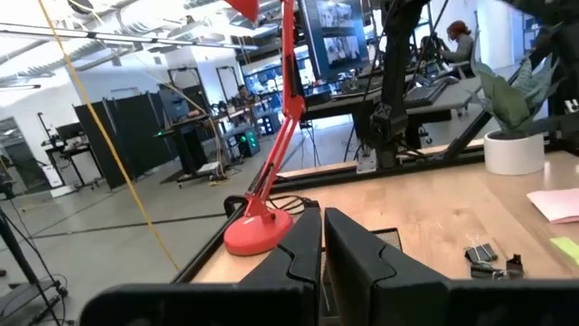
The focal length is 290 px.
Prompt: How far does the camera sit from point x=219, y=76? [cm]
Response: 508.2 cm

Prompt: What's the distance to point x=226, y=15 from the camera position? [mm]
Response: 4864 mm

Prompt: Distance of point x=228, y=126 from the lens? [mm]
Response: 4763 mm

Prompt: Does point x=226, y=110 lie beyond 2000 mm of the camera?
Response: yep

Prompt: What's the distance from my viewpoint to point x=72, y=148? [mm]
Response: 5028 mm

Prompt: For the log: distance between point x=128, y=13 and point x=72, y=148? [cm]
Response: 253.2 cm

